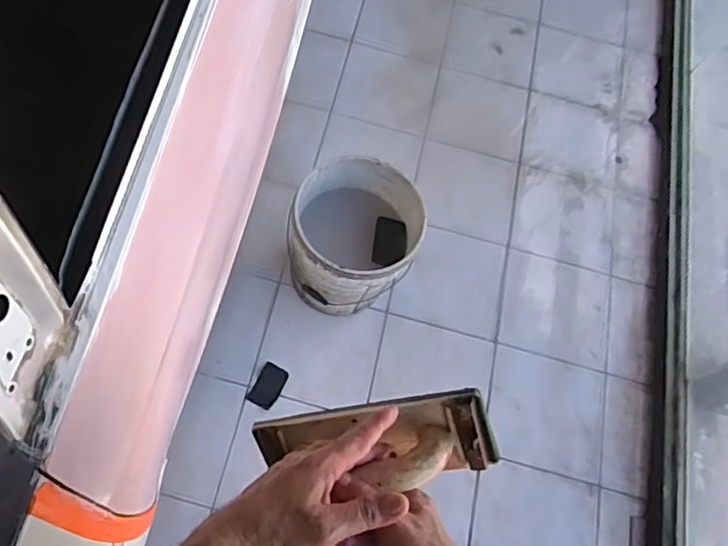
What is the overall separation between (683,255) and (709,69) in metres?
0.953

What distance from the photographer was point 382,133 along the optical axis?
194.9cm

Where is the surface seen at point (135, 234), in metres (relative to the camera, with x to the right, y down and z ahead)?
(-0.242, -0.041, 0.606)

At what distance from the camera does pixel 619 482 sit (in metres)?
1.583

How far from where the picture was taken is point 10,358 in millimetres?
476

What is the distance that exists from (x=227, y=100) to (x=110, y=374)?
379 millimetres

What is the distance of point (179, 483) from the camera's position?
1.460m

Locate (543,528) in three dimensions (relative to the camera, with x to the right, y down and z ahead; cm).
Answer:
(41.9, 61.0, 145.8)

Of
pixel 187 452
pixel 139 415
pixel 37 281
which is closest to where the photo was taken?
pixel 37 281

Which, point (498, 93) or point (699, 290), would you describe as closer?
point (699, 290)

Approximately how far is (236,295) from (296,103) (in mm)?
686

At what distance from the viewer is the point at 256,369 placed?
1.533 m

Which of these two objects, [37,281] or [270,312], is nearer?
[37,281]

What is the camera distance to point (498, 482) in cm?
150.5

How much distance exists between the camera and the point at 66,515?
53.7 cm

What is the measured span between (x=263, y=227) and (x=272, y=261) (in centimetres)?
10.9

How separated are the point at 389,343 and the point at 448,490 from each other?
0.404 meters

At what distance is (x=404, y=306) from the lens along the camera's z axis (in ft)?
5.505

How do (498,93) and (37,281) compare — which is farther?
(498,93)

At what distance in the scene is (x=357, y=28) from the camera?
2144 mm

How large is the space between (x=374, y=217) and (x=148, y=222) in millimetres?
930

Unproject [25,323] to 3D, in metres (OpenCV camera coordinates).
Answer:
(-0.301, 0.045, 0.492)

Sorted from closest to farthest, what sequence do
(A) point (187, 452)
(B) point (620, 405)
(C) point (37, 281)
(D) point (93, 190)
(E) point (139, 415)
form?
(C) point (37, 281)
(D) point (93, 190)
(E) point (139, 415)
(A) point (187, 452)
(B) point (620, 405)
